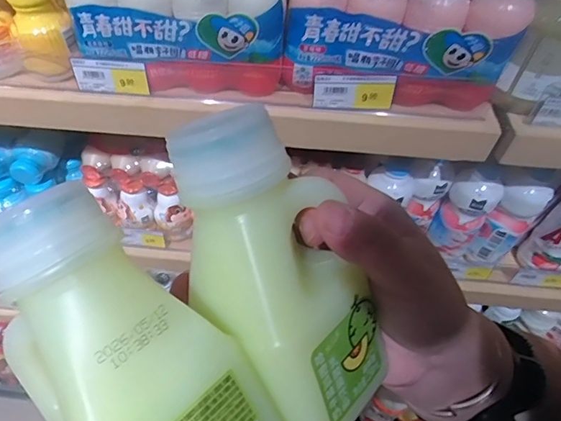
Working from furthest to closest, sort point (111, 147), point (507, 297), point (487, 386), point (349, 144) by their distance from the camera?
point (507, 297), point (111, 147), point (349, 144), point (487, 386)

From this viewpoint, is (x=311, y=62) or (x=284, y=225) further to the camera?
(x=311, y=62)

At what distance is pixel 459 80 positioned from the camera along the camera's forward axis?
432 millimetres

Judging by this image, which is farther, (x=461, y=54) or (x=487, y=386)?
(x=461, y=54)

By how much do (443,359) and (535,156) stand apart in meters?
0.363

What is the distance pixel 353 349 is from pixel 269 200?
68 millimetres

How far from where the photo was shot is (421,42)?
38.9cm

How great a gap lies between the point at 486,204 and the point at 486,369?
434 mm

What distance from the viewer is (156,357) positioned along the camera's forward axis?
0.425ft

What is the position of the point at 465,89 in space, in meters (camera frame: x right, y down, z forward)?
(0.181, -0.119, 0.443)

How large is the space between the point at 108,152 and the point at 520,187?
57.2cm

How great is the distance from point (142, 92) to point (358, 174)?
0.962 feet

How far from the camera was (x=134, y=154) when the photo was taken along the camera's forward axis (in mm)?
611

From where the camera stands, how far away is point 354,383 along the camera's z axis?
171 mm

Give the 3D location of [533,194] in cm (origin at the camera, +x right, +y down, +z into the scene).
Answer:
(33.5, -2.1, 60.5)

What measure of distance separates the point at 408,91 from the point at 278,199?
339mm

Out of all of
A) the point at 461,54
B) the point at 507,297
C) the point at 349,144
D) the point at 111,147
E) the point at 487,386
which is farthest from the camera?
the point at 507,297

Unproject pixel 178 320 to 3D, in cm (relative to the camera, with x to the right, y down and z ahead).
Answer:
(-3.3, 3.6, 13.8)

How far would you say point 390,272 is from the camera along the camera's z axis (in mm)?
163

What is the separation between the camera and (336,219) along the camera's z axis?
150 mm

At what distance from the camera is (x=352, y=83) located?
429mm

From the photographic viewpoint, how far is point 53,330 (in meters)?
0.130

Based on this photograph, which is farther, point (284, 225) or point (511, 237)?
point (511, 237)
